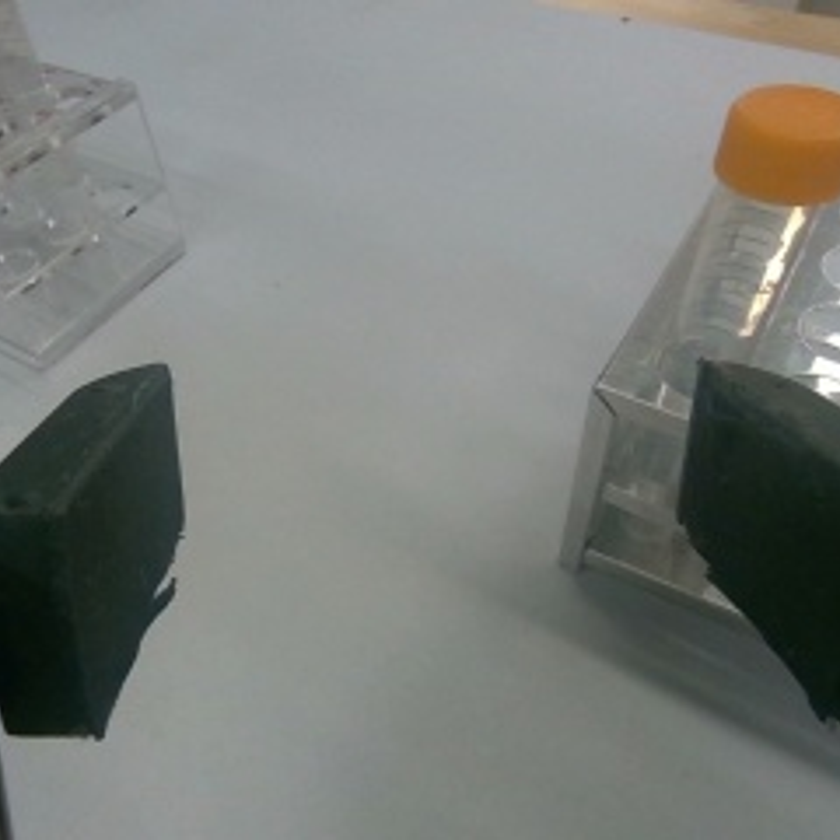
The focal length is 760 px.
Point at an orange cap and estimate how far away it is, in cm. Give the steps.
Position in the image: (792, 141)
Opposite edges: (778, 201), (806, 88)
Size in the image = √((806 − 778)² + (201 − 88)²) = 116 px
Physical size ≈ 1.9 cm
Depth = focal length × physical size / size in the image = 760 × 1.9 / 116 = 12.4 cm
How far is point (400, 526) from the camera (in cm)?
22.5
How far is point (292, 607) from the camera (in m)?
0.210
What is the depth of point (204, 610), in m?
0.211
